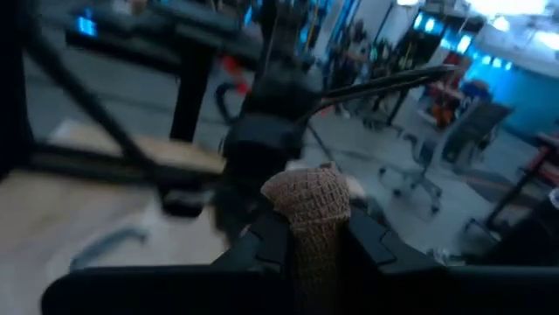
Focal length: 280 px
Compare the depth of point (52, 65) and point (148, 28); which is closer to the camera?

Point (52, 65)

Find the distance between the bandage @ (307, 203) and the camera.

About 8.5 centimeters

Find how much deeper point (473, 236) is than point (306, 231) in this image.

About 247.3 centimeters

